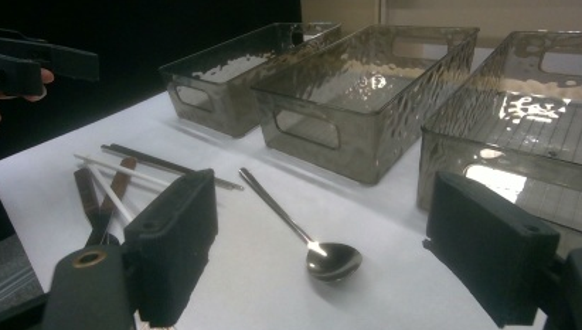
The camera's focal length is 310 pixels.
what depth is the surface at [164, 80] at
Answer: About 443 millimetres from the camera.
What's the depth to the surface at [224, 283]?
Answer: It's roughly 227 millimetres from the lens.
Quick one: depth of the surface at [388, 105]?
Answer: 255 millimetres from the camera.
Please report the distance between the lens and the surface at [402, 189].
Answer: 281 millimetres.
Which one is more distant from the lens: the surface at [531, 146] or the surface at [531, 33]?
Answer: It's the surface at [531, 33].
